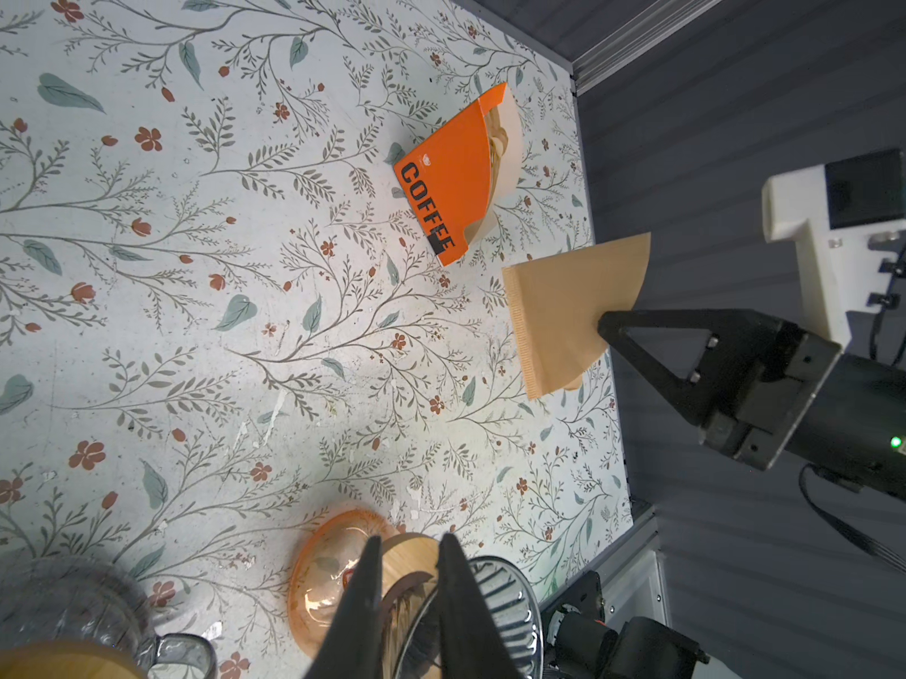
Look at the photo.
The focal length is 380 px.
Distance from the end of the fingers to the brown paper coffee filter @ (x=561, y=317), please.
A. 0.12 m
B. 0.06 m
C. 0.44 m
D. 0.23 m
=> D.
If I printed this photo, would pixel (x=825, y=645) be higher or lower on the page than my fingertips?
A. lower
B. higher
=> A.
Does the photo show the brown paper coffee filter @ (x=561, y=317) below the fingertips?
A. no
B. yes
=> A.
